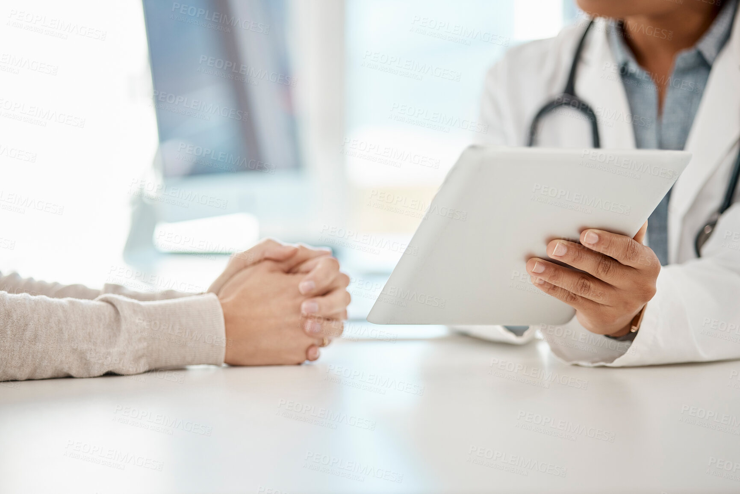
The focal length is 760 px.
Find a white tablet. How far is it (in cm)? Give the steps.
Position in the image: (517, 230)
Endpoints: (368, 317), (687, 152)
Size in pixels = sqrt((687 - 368)^2 + (317 - 152)^2) = 359 px
Actual size: about 27.0 cm
Depth = focal length * actual size / size in pixels = 760 * 27.0 / 359 = 57.2 cm
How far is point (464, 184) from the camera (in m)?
0.528
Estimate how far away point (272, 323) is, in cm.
70.4
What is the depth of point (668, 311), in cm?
70.5
